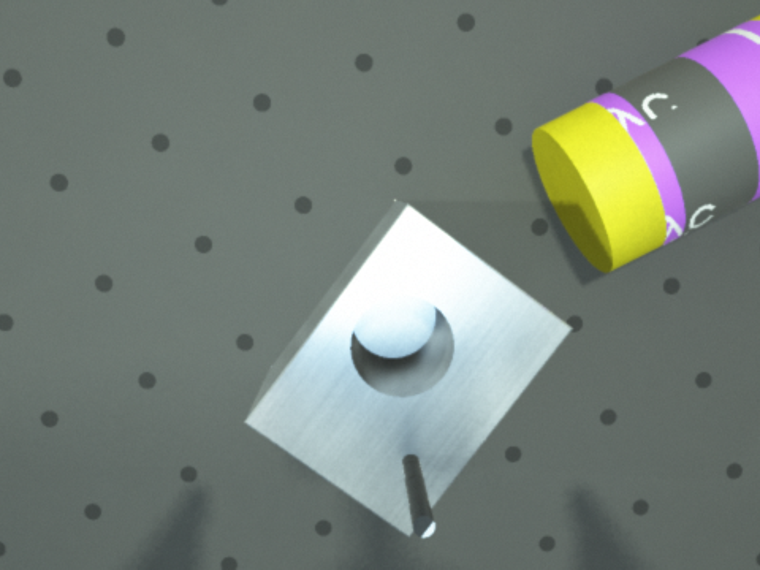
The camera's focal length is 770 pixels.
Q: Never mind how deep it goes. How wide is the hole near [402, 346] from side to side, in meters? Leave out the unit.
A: 0.024
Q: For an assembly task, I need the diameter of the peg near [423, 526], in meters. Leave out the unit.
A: 0.004
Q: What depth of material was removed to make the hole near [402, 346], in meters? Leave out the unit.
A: 0.041
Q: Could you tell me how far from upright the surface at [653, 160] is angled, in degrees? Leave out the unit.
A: 82
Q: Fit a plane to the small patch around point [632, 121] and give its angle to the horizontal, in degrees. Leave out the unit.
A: 38
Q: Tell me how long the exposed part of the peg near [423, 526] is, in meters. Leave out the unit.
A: 0.034
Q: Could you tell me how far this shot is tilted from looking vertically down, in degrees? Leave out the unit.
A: 7
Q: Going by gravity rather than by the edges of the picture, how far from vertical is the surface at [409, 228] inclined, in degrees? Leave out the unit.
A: 90
